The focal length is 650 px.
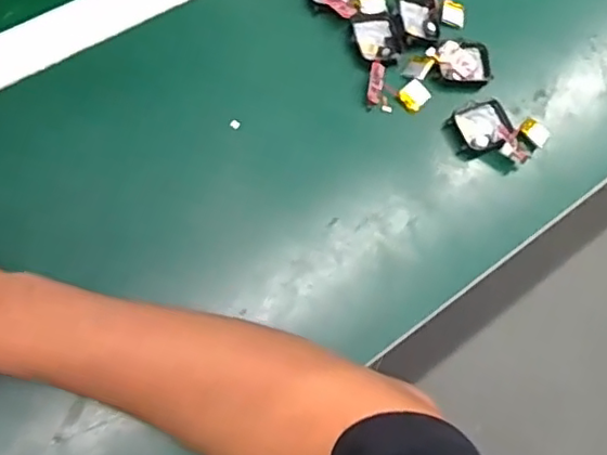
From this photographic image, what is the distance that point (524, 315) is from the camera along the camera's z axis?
3.952 feet

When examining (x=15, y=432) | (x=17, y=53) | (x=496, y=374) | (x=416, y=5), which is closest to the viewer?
(x=15, y=432)

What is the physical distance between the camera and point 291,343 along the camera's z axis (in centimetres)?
35.3

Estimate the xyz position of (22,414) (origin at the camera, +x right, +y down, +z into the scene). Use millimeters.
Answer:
(-169, 112, 395)

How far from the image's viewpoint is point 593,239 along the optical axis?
1259 millimetres

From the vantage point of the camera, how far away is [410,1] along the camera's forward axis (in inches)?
20.37

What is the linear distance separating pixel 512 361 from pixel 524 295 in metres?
0.123

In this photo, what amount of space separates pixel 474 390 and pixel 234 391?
933mm

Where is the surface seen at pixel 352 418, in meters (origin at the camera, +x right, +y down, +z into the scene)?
(0.026, 0.099, 0.341)

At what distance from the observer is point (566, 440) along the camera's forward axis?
121.4 centimetres

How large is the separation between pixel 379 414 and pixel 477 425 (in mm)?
921

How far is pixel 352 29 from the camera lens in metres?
0.501

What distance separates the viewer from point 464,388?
1.178 meters

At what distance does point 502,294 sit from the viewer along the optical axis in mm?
1187

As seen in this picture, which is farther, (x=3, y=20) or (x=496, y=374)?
(x=496, y=374)

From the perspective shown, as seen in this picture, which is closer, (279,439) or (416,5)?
(279,439)

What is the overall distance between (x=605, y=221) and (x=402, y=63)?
3.096 ft

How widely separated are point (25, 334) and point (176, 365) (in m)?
0.078

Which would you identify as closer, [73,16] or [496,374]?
[73,16]

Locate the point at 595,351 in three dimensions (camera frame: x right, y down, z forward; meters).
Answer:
(0.546, 0.232, 1.228)

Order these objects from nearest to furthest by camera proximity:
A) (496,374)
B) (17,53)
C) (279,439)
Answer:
(279,439) < (17,53) < (496,374)

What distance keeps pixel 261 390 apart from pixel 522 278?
0.958 m

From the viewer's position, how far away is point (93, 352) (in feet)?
1.108
